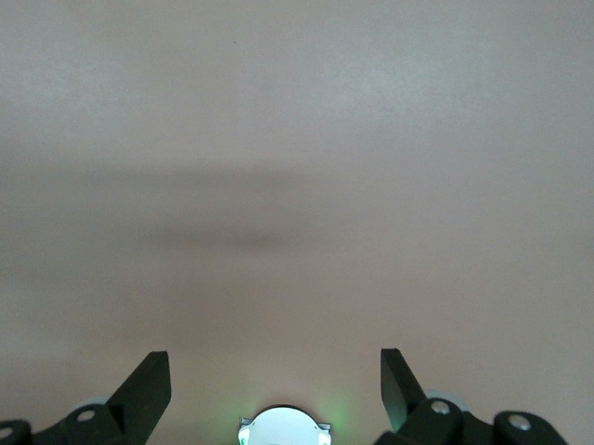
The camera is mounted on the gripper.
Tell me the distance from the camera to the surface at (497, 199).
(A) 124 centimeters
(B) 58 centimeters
(B) 58 centimeters
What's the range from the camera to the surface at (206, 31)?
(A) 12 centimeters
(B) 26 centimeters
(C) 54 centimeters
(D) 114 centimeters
(C) 54 centimeters
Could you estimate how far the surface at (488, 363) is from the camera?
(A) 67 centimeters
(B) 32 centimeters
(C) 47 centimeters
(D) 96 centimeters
(A) 67 centimeters
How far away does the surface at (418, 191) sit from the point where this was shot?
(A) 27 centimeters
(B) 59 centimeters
(B) 59 centimeters
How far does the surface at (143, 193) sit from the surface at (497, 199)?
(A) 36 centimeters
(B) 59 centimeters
(B) 59 centimeters
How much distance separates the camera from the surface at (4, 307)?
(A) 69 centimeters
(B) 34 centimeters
(A) 69 centimeters
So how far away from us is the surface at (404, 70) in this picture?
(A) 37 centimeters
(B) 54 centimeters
(B) 54 centimeters
